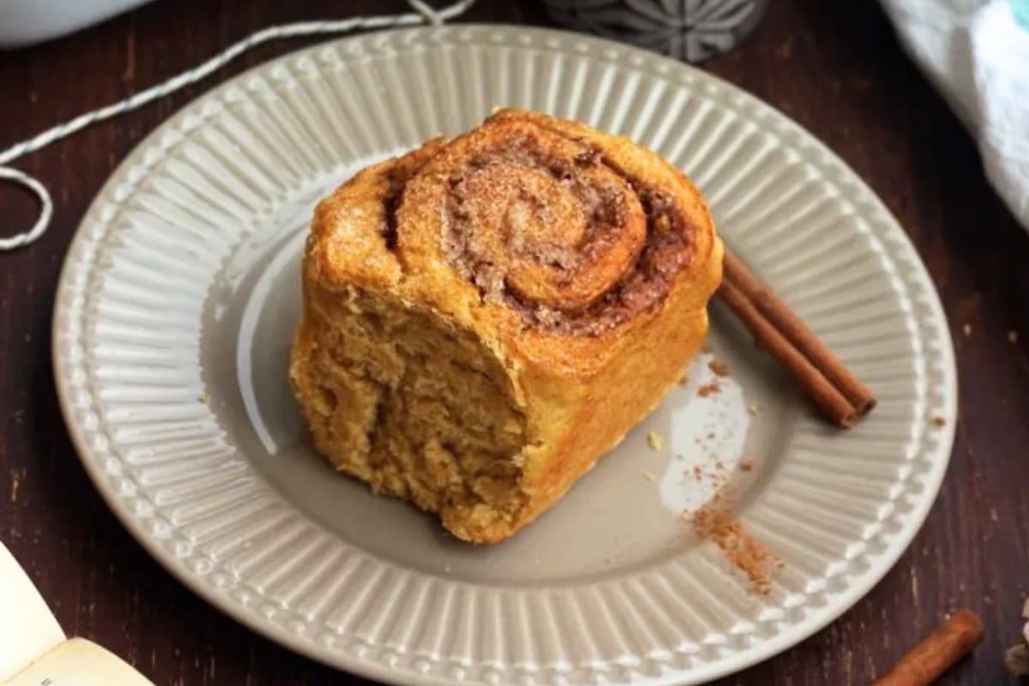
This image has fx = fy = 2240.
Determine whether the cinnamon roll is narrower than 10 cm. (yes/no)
Yes.
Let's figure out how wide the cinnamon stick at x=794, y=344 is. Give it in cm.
1.0 cm.
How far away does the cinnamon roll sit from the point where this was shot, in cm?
45.2 cm.
